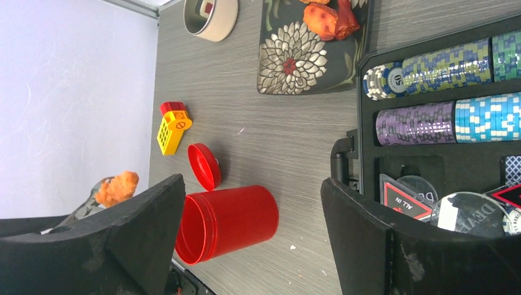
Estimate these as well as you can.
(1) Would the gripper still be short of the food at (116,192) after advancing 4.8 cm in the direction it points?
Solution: yes
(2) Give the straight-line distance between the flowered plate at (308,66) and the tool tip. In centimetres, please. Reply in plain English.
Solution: The straight-line distance between the gripper tips and the flowered plate at (308,66) is 31.6 cm.
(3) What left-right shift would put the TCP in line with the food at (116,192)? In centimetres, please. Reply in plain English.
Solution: The horizontal offset in the image from the tool tip to the food at (116,192) is 15.9 cm left.
